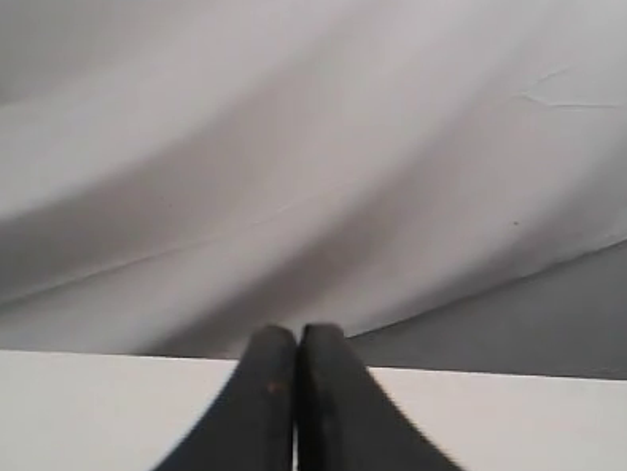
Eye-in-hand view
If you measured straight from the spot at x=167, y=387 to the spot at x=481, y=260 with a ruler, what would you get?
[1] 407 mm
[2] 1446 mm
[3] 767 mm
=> [1] 407 mm
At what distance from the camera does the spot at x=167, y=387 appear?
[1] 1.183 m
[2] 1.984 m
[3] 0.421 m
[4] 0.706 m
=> [4] 0.706 m
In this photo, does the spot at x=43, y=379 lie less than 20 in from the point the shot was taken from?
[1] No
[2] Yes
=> [1] No
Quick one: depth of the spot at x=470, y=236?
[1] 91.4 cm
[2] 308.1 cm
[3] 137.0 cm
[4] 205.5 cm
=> [1] 91.4 cm
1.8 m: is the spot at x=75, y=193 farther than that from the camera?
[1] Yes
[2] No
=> [2] No
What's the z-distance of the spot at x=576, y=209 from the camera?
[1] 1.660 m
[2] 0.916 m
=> [2] 0.916 m
